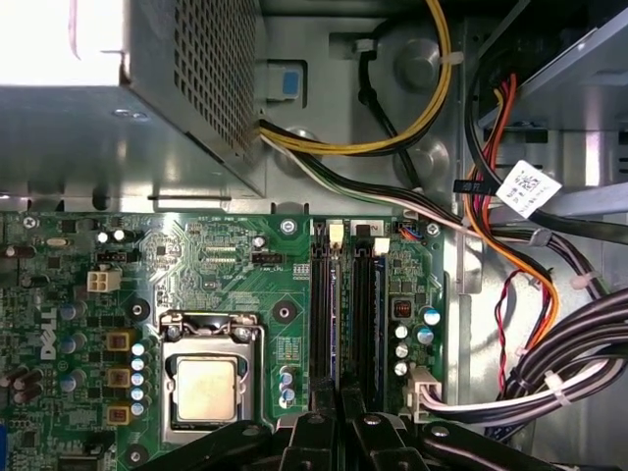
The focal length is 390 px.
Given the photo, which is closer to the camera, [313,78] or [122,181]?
[122,181]

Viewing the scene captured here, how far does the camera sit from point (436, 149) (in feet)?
0.667

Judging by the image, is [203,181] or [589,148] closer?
[203,181]

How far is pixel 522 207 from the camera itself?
0.123 meters

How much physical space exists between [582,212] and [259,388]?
0.512 ft

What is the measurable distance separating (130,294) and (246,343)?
2.53 inches

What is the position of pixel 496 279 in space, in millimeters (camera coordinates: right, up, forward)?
(96, -21, 203)

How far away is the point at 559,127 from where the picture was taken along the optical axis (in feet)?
0.641

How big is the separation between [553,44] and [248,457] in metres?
0.159

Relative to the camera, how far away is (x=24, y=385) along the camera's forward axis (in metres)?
0.186

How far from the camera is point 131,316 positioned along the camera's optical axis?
0.644 feet

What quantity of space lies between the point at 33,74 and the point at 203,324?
0.154m

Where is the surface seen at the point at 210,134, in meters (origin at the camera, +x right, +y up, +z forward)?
(-0.026, 0.027, 0.101)

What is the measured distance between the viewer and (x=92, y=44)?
5.6 centimetres

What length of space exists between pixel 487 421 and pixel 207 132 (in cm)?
13.7

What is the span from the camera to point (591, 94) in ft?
0.500

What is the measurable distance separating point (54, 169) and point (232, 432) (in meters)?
0.102

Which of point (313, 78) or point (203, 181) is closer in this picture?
point (203, 181)

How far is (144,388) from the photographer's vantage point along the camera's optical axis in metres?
0.193

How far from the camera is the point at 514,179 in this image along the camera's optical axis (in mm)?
118

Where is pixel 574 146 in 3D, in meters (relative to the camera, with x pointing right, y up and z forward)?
(0.137, 0.049, 0.201)
